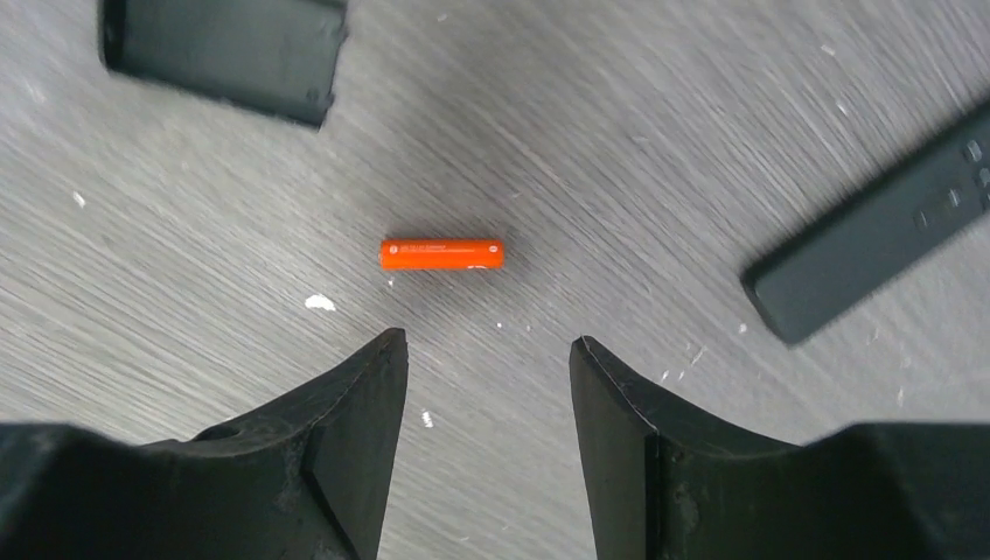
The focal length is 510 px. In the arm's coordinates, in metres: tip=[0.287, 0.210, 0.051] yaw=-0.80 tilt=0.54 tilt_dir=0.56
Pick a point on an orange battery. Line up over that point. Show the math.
Orange battery: pixel (403, 253)
Spot straight below the gripper: (474, 285)
Offset right in the picture: about -0.026 m
Offset up in the picture: about 0.015 m
Picture right, in the arm's axes = (cos(yaw), sin(yaw)) = (cos(-0.80), sin(-0.80)) = (0.697, -0.717)
Picture up, in the arm's axes = (-sin(yaw), cos(yaw)) = (0.717, 0.697)
Move = offset right * picture right + offset up * picture up = -0.026 * (0.697, -0.717) + 0.015 * (0.717, 0.697) = (-0.007, 0.029) m
Target = tip + move = (0.287, 0.210) + (-0.007, 0.029) = (0.280, 0.239) m
Distance to move = sqrt((-0.007)^2 + 0.029^2) = 0.030 m
Lined up before moving (within 0.02 m)? 0.030 >= 0.02, so no
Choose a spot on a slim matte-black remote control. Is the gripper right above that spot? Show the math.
Slim matte-black remote control: pixel (915, 207)
Spot straight below the gripper: (474, 285)
Offset right in the picture: about 0.166 m
Offset up in the picture: about 0.030 m
Picture right, in the arm's axes = (cos(yaw), sin(yaw)) = (cos(-0.80), sin(-0.80)) = (0.697, -0.717)
Picture up, in the arm's axes = (-sin(yaw), cos(yaw)) = (0.717, 0.697)
Move = offset right * picture right + offset up * picture up = 0.166 * (0.697, -0.717) + 0.030 * (0.717, 0.697) = (0.137, -0.098) m
Target = tip + move = (0.287, 0.210) + (0.137, -0.098) = (0.424, 0.112) m
Distance to move = sqrt(0.137^2 + (-0.098)^2) = 0.168 m
Lined up (within 0.02 m)? 0.168 >= 0.02, so no
